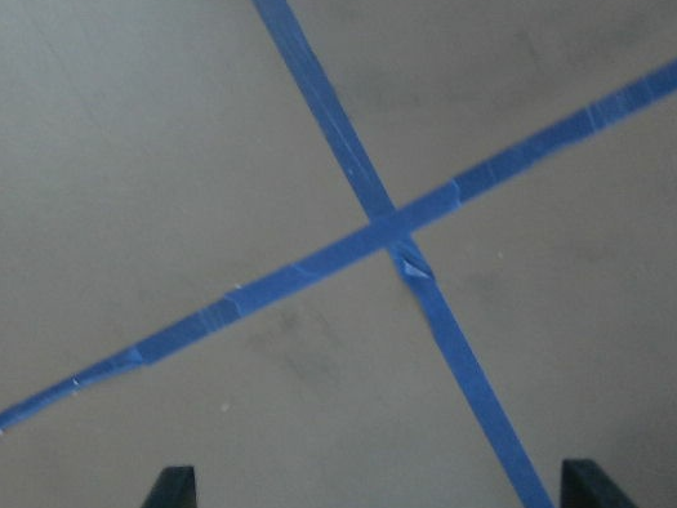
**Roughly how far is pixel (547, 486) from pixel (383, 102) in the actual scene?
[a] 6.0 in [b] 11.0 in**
a

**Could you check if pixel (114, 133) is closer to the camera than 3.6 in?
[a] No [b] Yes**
a

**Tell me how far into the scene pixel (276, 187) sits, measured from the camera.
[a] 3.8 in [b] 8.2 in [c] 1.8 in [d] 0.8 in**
b

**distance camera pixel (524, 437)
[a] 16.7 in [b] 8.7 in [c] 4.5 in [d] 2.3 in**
b

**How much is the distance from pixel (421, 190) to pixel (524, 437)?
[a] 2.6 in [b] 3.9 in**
b

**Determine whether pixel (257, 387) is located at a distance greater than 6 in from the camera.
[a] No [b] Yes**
b

